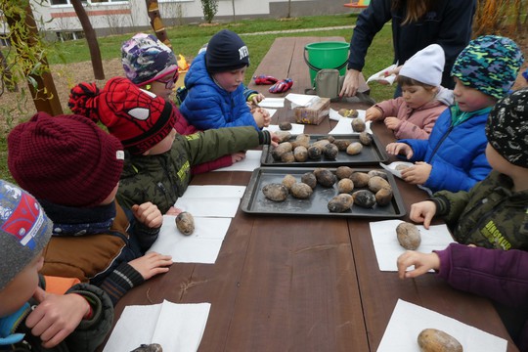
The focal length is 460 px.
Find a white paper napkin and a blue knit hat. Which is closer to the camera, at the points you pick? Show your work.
White paper napkin: pixel (394, 247), depth ≈ 108.0 cm
Blue knit hat: pixel (489, 65), depth ≈ 124.0 cm
Compare the depths: 108.0 < 124.0
Closer to the camera: white paper napkin
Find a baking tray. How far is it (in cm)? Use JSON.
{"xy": [315, 200], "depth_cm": 126.2}
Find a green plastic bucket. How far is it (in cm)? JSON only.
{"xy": [326, 57], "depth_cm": 218.3}
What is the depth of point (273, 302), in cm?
96.0
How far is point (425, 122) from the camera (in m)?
1.647
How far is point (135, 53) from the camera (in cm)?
153.0
